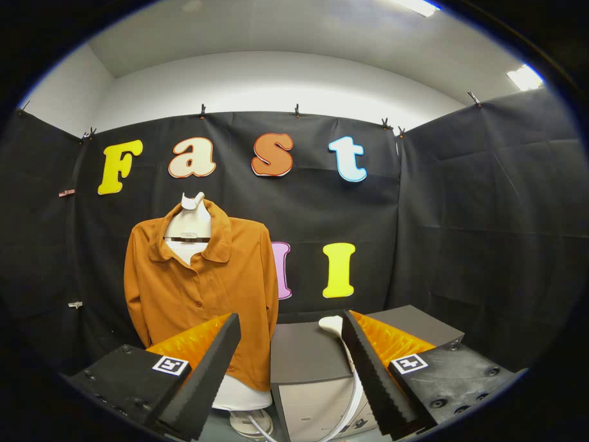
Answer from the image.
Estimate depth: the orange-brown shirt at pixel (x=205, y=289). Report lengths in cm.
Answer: 47.2 cm
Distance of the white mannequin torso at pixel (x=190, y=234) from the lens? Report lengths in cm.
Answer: 49.7 cm
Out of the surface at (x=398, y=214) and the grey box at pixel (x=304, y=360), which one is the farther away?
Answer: the surface at (x=398, y=214)
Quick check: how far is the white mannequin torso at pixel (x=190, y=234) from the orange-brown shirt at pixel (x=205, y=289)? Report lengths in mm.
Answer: 165 mm
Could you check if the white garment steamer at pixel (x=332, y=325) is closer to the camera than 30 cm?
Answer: no
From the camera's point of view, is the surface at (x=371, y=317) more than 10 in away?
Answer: yes
